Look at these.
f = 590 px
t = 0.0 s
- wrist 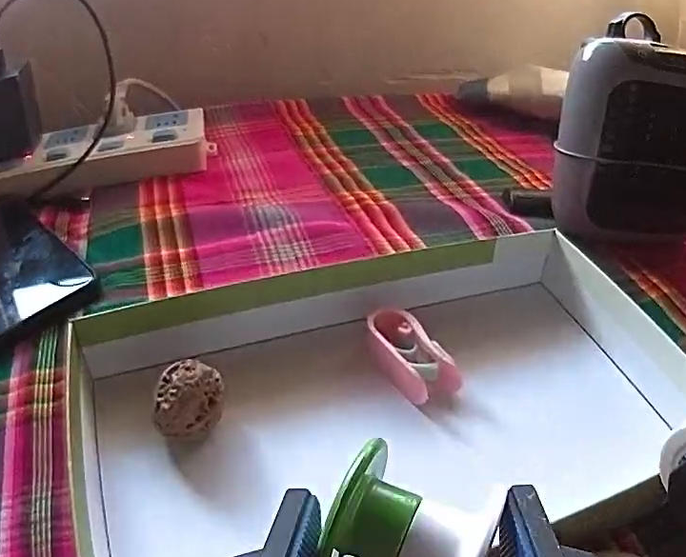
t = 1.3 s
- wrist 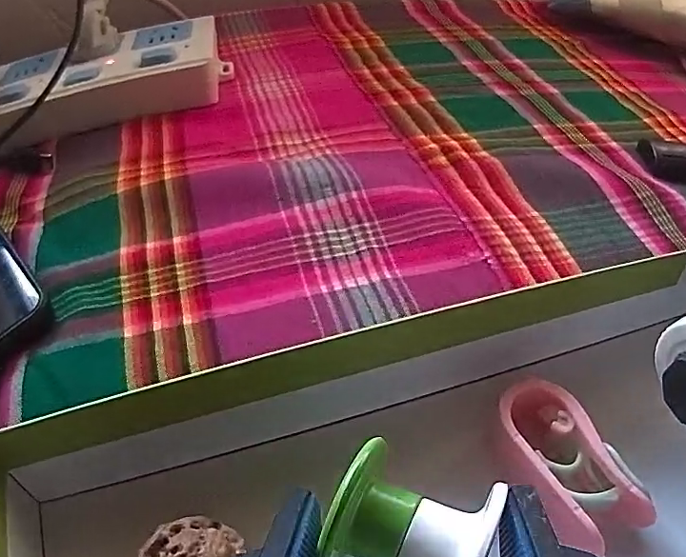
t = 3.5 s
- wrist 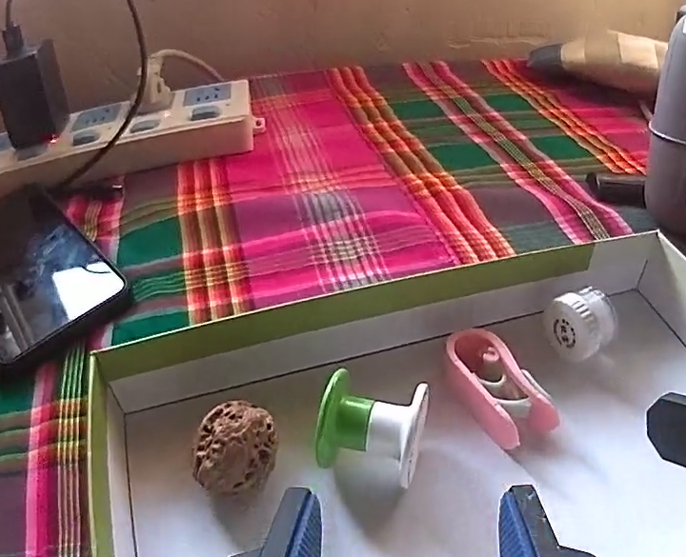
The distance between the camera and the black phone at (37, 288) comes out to 26.7 cm.
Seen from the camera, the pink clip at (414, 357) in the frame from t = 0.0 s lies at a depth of 24.8 cm.
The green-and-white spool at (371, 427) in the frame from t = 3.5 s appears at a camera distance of 17.6 cm.
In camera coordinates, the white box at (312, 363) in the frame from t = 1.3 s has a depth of 13.6 cm.
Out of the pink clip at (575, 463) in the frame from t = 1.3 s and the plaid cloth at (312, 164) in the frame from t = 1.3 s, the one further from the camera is the plaid cloth.
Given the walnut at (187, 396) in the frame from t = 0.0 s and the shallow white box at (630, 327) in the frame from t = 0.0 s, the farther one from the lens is the shallow white box.
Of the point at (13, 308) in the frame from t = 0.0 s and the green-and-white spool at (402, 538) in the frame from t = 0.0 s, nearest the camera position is the green-and-white spool at (402, 538) in the frame from t = 0.0 s.
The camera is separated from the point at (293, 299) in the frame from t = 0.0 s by 26.1 cm.
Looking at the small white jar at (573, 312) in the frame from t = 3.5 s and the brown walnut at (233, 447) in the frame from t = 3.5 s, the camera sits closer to the brown walnut.
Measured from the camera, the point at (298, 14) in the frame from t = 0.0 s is 53.9 cm away.
